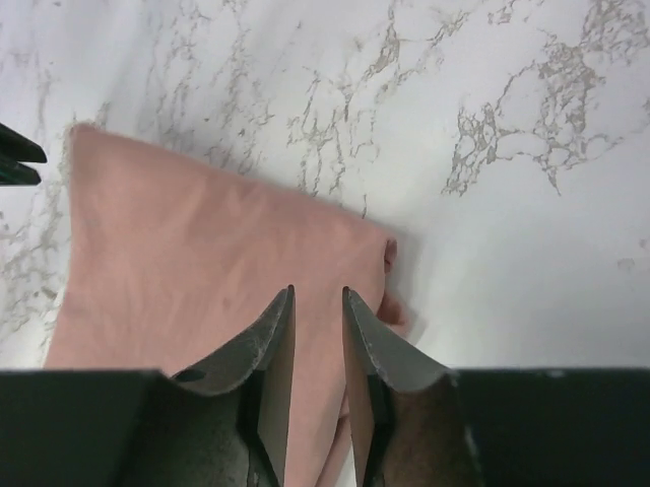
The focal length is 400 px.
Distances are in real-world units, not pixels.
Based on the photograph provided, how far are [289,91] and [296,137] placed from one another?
0.033m

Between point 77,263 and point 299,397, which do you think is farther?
point 77,263

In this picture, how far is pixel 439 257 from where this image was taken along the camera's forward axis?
0.218 metres

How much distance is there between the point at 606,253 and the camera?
0.184 meters

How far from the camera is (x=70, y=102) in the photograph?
14.96 inches

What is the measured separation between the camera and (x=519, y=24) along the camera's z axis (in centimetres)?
20.8

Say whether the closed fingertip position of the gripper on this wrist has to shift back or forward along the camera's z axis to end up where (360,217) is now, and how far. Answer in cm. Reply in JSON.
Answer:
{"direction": "forward", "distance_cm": 7.9}

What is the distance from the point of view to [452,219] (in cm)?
21.7

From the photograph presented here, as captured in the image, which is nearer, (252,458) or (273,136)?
(252,458)

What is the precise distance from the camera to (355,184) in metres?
0.243

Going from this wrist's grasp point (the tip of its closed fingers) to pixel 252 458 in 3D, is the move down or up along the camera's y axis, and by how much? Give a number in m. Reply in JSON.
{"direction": "down", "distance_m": 0.017}

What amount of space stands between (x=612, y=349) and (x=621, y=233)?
0.176ft

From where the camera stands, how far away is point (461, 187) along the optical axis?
21.6 centimetres

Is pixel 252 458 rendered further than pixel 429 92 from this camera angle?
No

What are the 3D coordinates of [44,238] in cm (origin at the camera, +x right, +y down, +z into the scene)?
(-27.3, -0.5, 38.4)

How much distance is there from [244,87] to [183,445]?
280mm

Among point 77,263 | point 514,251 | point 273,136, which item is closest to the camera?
point 514,251

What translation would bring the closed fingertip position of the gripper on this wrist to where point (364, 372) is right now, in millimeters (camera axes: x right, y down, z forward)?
(11, 8, -61)

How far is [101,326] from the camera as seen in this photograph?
295mm

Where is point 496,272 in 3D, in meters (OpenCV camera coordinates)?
(0.089, 0.015, 0.205)

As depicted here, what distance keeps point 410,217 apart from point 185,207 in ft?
0.475

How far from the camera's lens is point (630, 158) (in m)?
0.183

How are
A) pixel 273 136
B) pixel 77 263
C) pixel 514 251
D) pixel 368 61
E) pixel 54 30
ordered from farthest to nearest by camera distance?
pixel 54 30
pixel 77 263
pixel 273 136
pixel 368 61
pixel 514 251

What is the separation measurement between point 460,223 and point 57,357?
313 mm

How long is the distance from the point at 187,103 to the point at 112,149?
0.227 ft

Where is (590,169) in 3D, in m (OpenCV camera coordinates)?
(0.129, -0.036, 0.190)

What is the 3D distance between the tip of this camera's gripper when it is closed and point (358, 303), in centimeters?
2.5
